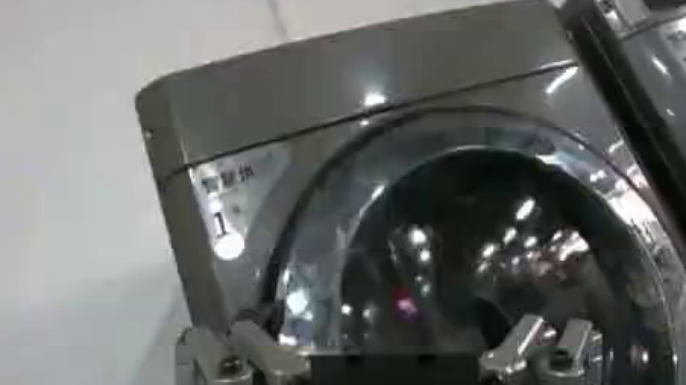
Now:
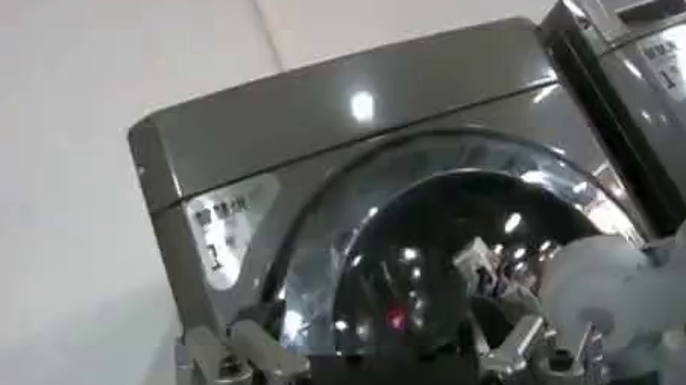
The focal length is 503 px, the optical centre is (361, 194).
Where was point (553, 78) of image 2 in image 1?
[572, 59]
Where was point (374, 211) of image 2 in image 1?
[384, 186]
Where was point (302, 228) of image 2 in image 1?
[311, 200]
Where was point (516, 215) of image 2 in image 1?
[530, 201]
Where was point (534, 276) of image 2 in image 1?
[547, 265]
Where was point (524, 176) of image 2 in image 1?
[542, 158]
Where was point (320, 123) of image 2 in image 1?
[333, 94]
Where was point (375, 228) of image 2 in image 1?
[384, 205]
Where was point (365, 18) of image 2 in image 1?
[377, 4]
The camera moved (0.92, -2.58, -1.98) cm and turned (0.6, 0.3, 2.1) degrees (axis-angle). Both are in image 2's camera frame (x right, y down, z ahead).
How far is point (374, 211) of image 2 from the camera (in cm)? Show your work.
Match in image 1: (384, 186)
Lens distortion: small
With the camera's turn undone = (384, 186) rotated by (-0.6, -0.3, -2.1) degrees = (381, 190)
Disparity in y = 190 - 211 = -21 px
Pixels from centre = 190 - 194 = -4 px
Depth = (focal length · move down - pixels from centre · move ahead) / disparity = (503 · (-2.58) - (-4) · (-1.98)) / (-21) = (-1297.74 - 7.92) / (-21) = -1305.66 / (-21) = 62.2 cm
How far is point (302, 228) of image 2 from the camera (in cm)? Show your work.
Match in image 1: (311, 200)
Lens distortion: small
With the camera's turn undone = (311, 200) rotated by (-0.6, -0.3, -2.1) degrees = (309, 207)
Disparity in y = 207 - 228 = -21 px
Pixels from centre = 207 - 194 = 13 px
Depth = (focal length · move down - pixels from centre · move ahead) / disparity = (503 · (-2.58) - 13 · (-1.98)) / (-21) = (-1297.74 - (-25.74)) / (-21) = -1272 / (-21) = 60.6 cm
